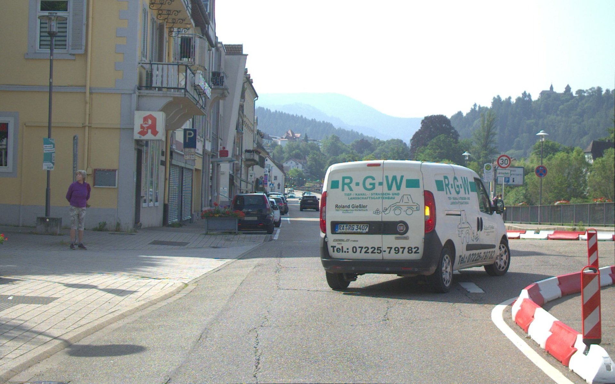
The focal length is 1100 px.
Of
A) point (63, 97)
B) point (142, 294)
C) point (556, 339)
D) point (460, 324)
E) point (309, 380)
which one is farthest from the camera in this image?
point (63, 97)

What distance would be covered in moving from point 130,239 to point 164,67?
659 centimetres

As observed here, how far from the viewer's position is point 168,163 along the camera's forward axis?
3791 centimetres

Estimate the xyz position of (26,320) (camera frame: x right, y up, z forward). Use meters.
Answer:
(-2.95, -1.39, 11.61)

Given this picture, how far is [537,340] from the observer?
10.8 meters

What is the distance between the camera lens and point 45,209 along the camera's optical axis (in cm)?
3165

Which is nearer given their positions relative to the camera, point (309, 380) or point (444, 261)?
point (309, 380)

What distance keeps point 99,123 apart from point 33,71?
2467 mm

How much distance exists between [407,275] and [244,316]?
3066 mm

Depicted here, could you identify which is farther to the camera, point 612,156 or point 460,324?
point 460,324

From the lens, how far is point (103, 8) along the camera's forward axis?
103ft

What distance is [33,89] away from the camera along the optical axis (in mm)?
31712

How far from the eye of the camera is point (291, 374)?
28.8 feet

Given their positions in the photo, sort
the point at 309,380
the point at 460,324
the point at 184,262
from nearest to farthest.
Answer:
the point at 309,380 < the point at 460,324 < the point at 184,262

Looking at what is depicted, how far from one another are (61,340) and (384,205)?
5.61 m

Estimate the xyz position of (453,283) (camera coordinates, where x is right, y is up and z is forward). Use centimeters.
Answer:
(204, -131, 1514)

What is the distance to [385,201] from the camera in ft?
48.6

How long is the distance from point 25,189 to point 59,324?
830 inches

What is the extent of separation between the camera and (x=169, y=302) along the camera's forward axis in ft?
47.2

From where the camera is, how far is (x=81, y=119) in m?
31.6

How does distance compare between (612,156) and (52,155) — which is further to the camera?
(52,155)

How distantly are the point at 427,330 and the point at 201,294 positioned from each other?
4.62 metres

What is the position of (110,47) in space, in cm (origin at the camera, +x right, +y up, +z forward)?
(-560, 401, 3157)
